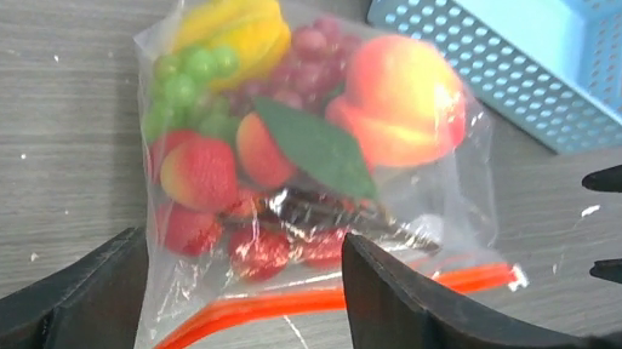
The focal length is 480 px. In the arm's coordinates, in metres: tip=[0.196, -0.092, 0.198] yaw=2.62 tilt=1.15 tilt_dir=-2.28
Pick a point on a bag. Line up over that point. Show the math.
Bag: at (377, 122)
Spot straight below the gripper: (140, 269)
Gap right in the picture ~ 0.106 m
Gap up in the picture ~ 0.077 m
Picture right, in the arm's axes = (cos(yaw), sin(yaw)) = (cos(2.62), sin(2.62)) = (-0.867, 0.498)
Picture up, in the arm's axes = (-sin(yaw), cos(yaw)) = (-0.498, -0.867)
Move = gap right * picture right + gap up * picture up = 0.106 * (-0.867, 0.498) + 0.077 * (-0.498, -0.867) = (-0.130, -0.014) m
New position = tip + move = (0.196, -0.092) + (-0.130, -0.014) = (0.066, -0.106) m
Distance to move = sqrt((-0.130)**2 + (-0.014)**2) = 0.131 m
Already lined up (within 0.02 m)? 0.131 >= 0.02, so no
